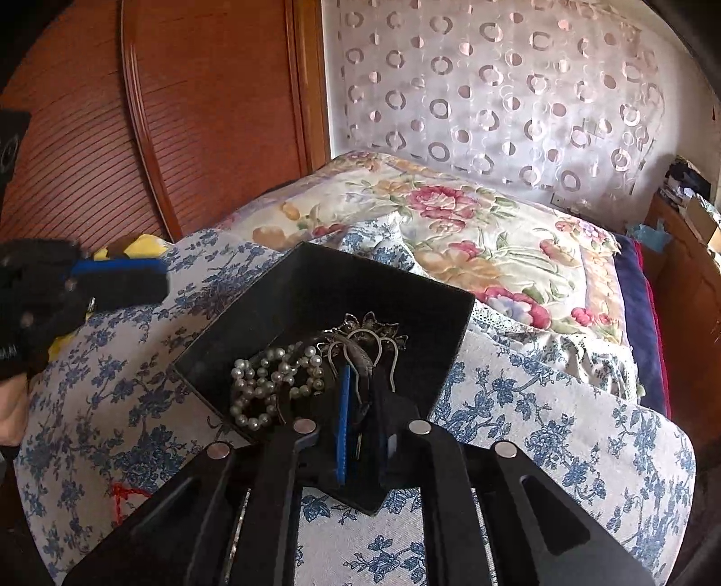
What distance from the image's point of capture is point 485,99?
1.252m

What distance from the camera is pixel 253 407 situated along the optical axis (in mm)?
155

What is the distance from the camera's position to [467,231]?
0.810 m

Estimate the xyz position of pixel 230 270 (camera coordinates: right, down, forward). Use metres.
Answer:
(-0.137, -0.035, 0.271)

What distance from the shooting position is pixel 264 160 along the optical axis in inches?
38.76

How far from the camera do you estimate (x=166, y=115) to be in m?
0.539

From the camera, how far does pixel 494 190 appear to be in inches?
39.45

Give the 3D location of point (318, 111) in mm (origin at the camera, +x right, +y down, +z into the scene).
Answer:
(-309, -1461, 1725)

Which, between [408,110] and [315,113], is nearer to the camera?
[408,110]

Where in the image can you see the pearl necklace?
(271, 383)

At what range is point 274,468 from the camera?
61 mm

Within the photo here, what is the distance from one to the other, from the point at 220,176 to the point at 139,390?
90.8 cm

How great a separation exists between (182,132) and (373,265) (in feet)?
2.920

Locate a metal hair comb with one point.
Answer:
[370,345]

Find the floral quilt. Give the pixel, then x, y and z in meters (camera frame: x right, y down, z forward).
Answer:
[451, 217], at (0.314, -0.296, 0.877)

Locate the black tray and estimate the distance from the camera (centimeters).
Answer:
[455, 343], 13.5 centimeters

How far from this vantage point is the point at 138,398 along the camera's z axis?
166mm

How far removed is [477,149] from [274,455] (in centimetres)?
197.7

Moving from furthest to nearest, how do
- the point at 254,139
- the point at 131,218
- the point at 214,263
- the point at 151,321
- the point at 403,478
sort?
the point at 254,139 → the point at 131,218 → the point at 214,263 → the point at 151,321 → the point at 403,478

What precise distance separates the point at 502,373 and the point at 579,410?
0.236 ft

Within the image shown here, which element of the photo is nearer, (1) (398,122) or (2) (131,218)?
(2) (131,218)
